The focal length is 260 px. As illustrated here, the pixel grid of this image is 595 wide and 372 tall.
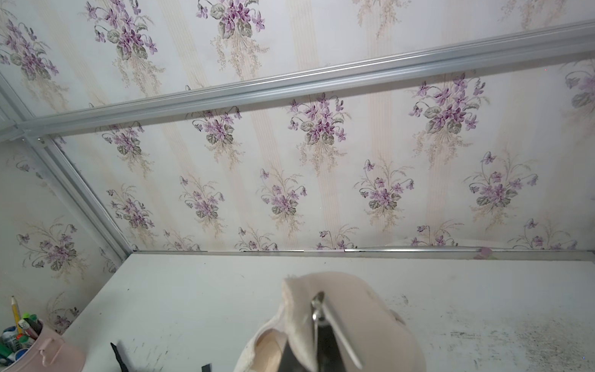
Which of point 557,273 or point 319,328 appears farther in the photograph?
point 557,273

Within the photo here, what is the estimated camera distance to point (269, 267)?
2.073 feet

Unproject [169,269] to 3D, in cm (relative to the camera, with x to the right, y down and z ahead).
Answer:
(-34.0, 20.8, 69.5)

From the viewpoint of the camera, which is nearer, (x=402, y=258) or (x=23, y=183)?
(x=402, y=258)

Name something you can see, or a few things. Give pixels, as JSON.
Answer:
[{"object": "small metal buckle", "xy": [318, 306]}]

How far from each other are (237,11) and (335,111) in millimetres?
225

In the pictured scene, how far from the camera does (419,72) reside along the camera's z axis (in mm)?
370

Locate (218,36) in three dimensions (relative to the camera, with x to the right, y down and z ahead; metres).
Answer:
(-0.136, -0.242, 0.449)

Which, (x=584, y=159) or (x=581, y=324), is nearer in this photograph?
(x=581, y=324)

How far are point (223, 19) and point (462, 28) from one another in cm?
37.8

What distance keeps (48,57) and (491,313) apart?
94.9 centimetres

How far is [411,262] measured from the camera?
55.5 centimetres

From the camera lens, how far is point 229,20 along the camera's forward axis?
432 millimetres

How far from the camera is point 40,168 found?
63.7 centimetres

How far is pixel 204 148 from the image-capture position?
0.581 metres

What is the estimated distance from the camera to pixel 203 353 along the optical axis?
0.496 meters

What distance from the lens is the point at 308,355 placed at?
0.241 feet

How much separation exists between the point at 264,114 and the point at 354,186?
0.780ft
